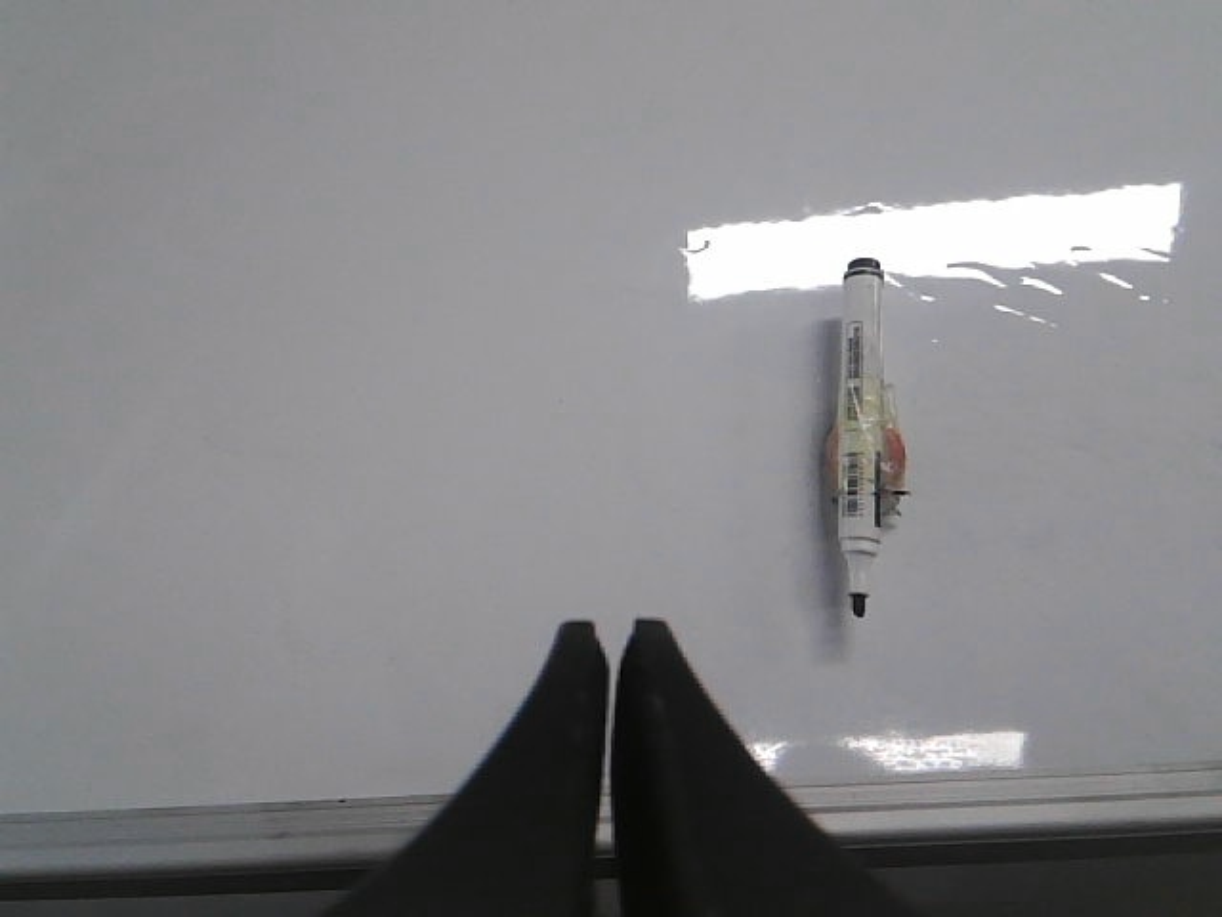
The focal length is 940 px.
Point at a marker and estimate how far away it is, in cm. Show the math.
Position in the image: (863, 409)
Endpoints: (864, 258), (864, 614)
Apparent size = 614 - 258 = 356 px
Physical size ~ 13.5 cm
Distance from the camera = focal length * physical size / apparent size = 940 * 13.5 / 356 = 35.6 cm
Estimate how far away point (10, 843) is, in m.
0.307
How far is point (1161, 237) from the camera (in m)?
0.396
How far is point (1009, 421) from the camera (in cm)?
36.7
